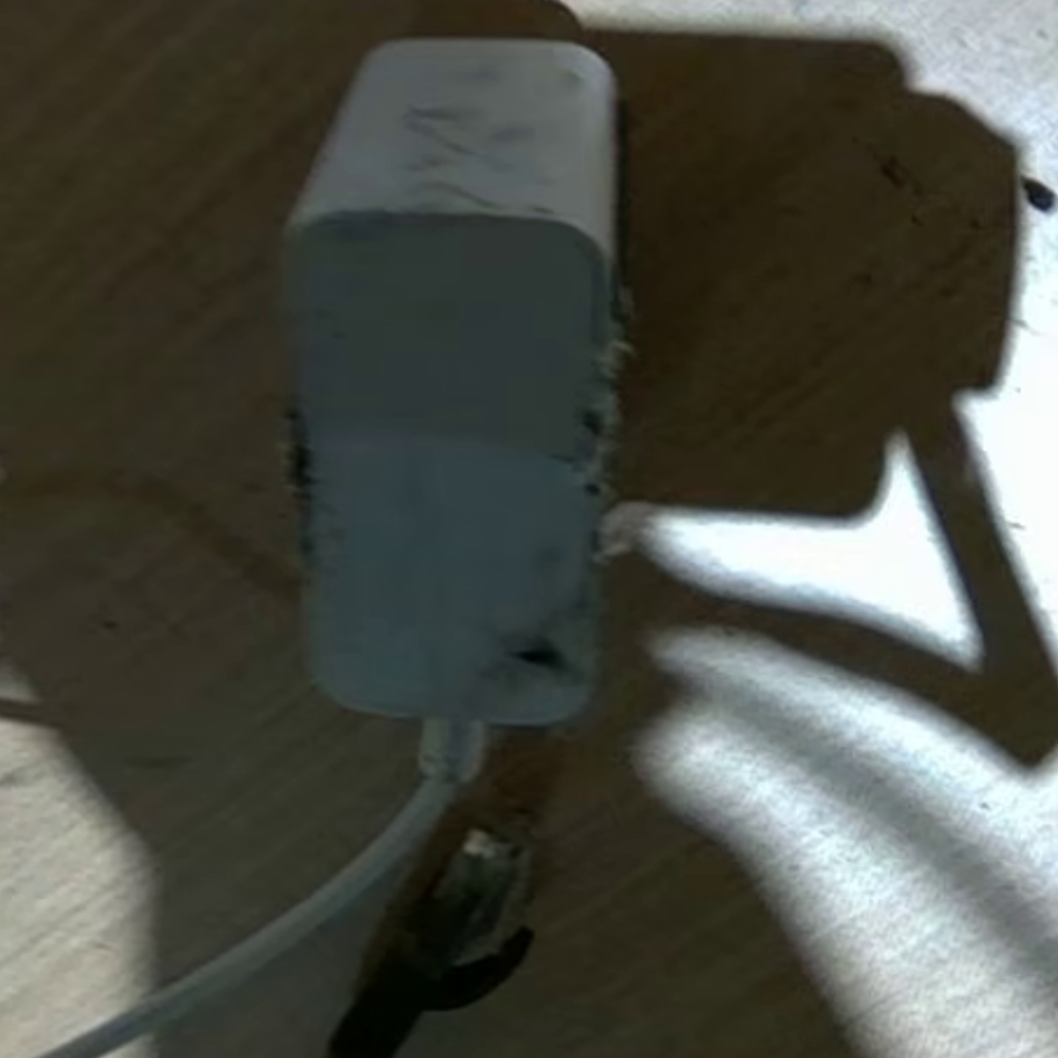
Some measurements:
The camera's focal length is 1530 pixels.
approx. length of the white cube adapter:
6.4cm
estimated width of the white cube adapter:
2.6cm
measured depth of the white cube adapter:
12.1cm
